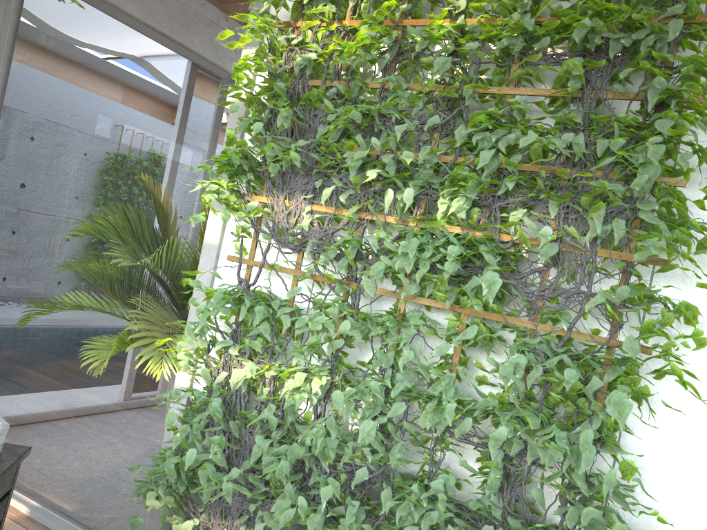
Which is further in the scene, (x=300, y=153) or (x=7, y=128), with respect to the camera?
(x=7, y=128)

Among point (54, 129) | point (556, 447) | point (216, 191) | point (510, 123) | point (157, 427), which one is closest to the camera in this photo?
point (556, 447)

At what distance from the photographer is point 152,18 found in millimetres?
2724

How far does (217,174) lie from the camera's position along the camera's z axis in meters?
2.19

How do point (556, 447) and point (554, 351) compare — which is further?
point (554, 351)

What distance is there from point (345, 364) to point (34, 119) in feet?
7.04

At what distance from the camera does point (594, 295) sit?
161 centimetres

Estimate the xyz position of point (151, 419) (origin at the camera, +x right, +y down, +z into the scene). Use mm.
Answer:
(-826, 631, 2504)

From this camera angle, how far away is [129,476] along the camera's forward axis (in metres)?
2.53

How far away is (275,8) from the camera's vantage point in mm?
2272

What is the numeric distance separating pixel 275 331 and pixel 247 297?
0.16 meters

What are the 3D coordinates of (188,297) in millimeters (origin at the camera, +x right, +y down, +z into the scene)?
(-668, 133, 2474)

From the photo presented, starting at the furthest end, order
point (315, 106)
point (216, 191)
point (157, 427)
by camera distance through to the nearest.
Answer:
point (157, 427)
point (216, 191)
point (315, 106)

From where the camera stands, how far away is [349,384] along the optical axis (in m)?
1.86

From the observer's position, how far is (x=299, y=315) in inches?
80.3

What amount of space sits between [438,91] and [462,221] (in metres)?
0.41

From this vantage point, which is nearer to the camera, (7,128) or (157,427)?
(157,427)

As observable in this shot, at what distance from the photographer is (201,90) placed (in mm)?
2548

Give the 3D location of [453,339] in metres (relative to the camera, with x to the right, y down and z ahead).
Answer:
(0.29, 0.22, 1.76)

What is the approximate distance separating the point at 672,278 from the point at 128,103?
229 centimetres

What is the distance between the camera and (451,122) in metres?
1.85

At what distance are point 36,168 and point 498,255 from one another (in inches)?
94.0

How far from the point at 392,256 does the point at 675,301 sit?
2.56 feet
